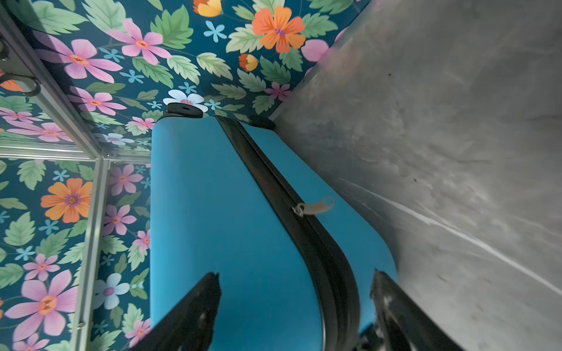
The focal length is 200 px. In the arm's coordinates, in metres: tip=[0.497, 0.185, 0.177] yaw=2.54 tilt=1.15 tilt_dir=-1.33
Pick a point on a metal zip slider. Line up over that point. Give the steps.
Metal zip slider: at (303, 208)
Where the gripper would land: (443, 248)
Gap right in the image ≈ -0.060 m
Gap up in the image ≈ 0.032 m
Image right, in the arm's axes = (cos(yaw), sin(yaw)) = (cos(2.54), sin(2.54)) = (-0.824, 0.566)
Image up, in the arm's axes = (-sin(yaw), cos(yaw)) = (-0.566, -0.824)
Move = gap right × image right + gap up × image up = -0.060 × (-0.824, 0.566) + 0.032 × (-0.566, -0.824) = (0.031, -0.060) m
Goal = tip + move = (0.497, 0.185) + (0.031, -0.060) = (0.528, 0.125) m
Distance to move = √(0.031² + (-0.060)²) = 0.068 m
Lined up to begin with (within 0.02 m)? 0.068 ≥ 0.02, so no
